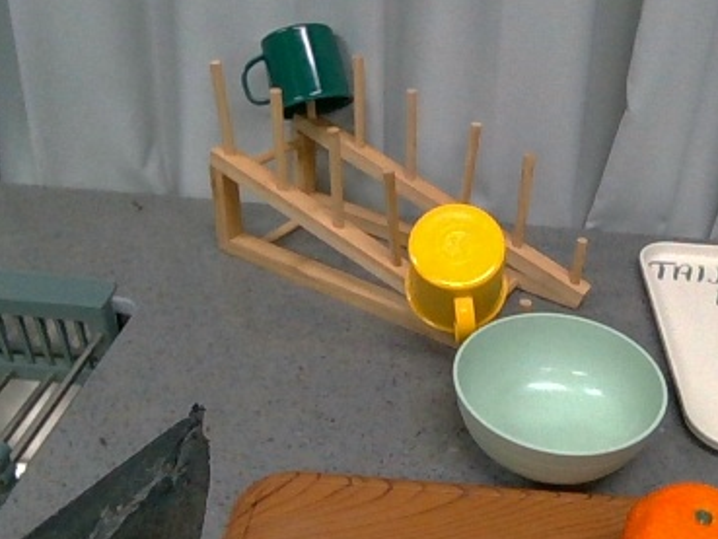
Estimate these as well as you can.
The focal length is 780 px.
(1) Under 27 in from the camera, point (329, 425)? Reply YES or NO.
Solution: YES
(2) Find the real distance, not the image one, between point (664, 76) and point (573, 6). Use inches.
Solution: approximately 4.1 in
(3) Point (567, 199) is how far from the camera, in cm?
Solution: approximately 75.2 cm
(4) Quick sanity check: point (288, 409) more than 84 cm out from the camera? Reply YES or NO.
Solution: NO
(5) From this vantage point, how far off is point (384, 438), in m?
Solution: approximately 0.523 m
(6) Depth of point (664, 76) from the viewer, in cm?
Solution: approximately 67.2 cm
